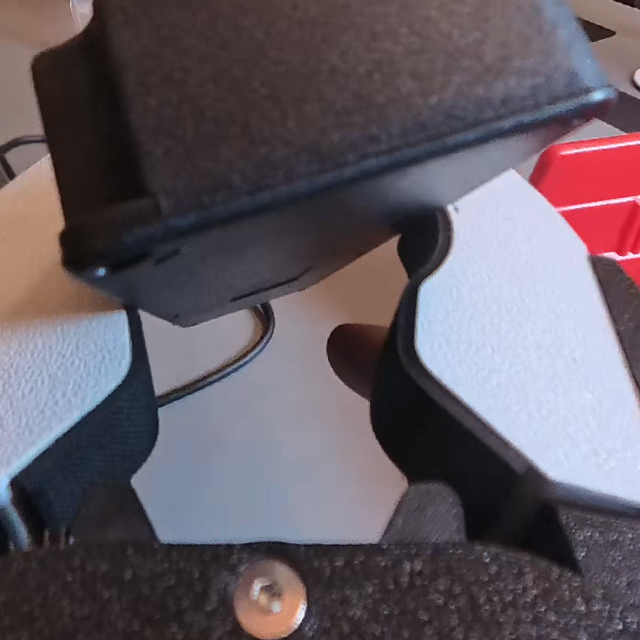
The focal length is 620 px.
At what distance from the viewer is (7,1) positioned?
57.0 centimetres

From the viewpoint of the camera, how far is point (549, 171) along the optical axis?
215mm

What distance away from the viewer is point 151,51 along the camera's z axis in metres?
0.04

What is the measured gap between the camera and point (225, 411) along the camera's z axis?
10.42 inches

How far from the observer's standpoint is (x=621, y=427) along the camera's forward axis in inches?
2.93

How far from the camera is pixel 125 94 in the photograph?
42mm

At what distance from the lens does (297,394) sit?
272mm

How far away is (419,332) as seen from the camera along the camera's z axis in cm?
8.1

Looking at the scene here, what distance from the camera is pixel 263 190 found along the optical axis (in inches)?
1.70
